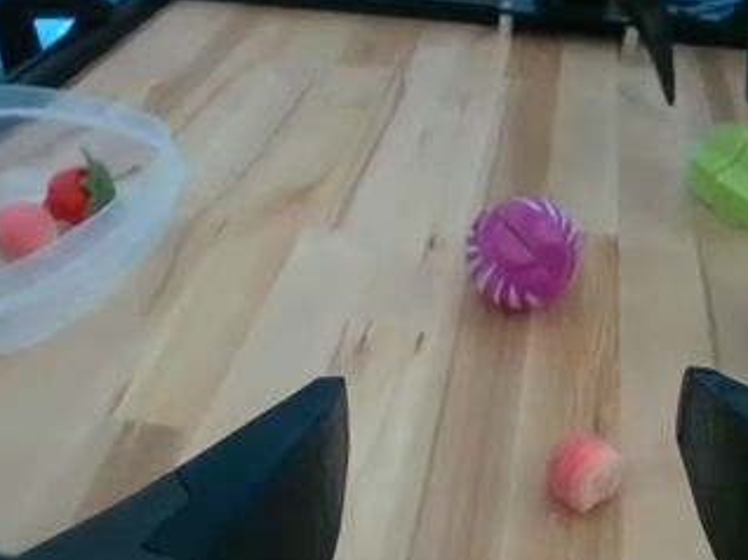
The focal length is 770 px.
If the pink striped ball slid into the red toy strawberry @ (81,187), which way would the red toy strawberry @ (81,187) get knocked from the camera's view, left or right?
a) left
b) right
a

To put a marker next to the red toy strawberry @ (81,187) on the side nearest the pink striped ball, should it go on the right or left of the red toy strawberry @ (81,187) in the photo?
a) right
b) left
a

